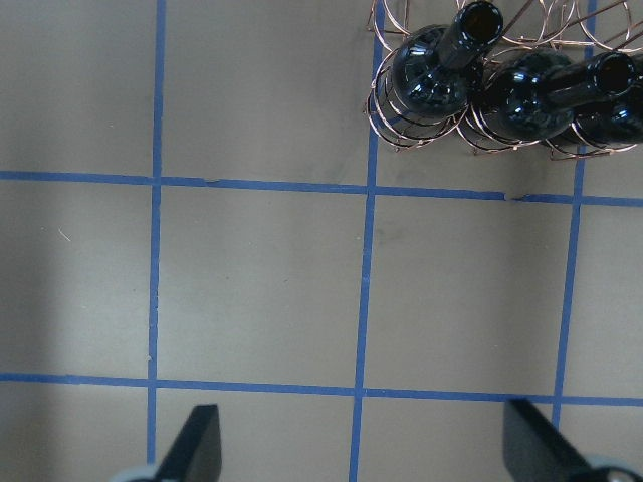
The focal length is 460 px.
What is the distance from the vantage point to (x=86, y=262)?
0.535m

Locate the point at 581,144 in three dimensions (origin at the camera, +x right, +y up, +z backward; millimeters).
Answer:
(246, 91, -449)

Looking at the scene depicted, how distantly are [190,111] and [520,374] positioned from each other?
1.606 ft

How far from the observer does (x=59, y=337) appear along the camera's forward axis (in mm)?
543

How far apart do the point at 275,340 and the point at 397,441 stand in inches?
7.50

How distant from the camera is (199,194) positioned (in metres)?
0.528

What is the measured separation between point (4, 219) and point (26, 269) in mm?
62

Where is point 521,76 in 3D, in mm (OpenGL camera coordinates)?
(148, 123, -353)

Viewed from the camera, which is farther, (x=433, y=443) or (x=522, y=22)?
(x=433, y=443)

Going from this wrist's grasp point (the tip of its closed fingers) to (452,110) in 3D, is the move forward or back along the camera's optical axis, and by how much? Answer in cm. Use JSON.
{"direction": "forward", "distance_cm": 20.5}

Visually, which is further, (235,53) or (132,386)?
(132,386)

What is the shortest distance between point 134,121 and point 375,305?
13.59 inches

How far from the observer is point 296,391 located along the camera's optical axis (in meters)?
0.551

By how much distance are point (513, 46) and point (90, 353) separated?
59.9cm

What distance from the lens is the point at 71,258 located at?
0.534 m

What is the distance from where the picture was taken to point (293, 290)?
21.24 inches

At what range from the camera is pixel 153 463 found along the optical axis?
1.829 ft

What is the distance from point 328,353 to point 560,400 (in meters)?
0.284

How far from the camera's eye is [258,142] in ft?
1.718

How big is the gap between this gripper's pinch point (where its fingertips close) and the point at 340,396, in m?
0.412

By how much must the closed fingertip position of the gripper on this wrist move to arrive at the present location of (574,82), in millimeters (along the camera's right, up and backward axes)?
(150, 161, -141)

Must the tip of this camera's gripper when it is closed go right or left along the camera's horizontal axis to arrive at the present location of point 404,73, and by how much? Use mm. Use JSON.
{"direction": "right", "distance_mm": 48}

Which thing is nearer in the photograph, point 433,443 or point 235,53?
point 235,53

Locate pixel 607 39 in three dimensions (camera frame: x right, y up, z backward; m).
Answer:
(0.314, 0.223, -0.517)

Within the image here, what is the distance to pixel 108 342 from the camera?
0.543 meters
